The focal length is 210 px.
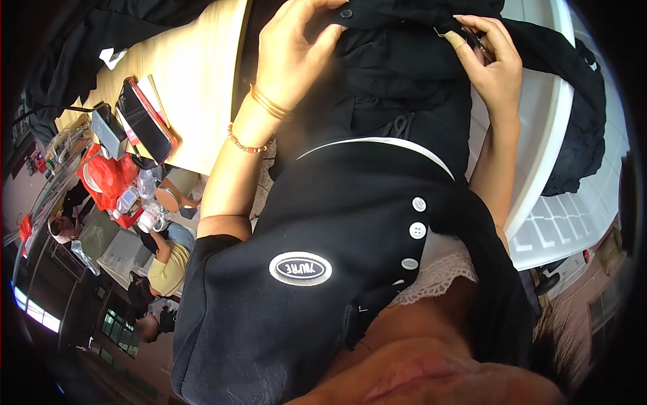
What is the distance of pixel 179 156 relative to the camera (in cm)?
29.3

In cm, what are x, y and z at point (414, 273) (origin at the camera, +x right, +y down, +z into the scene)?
(6.7, 4.9, 13.0)

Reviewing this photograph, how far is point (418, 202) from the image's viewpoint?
15.8cm

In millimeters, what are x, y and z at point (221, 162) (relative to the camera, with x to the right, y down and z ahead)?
(-124, -54, 239)

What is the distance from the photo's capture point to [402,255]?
0.463 ft

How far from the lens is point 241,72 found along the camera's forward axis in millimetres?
213

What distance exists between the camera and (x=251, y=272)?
0.131m

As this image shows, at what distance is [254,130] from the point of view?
0.666ft

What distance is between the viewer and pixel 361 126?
0.254 meters

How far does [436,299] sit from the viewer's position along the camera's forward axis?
139 millimetres

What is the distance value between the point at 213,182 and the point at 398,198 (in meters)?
0.223

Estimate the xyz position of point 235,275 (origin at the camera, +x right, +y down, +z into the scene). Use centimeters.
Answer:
(-5.7, 4.8, 12.8)

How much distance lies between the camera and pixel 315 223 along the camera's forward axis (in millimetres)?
147
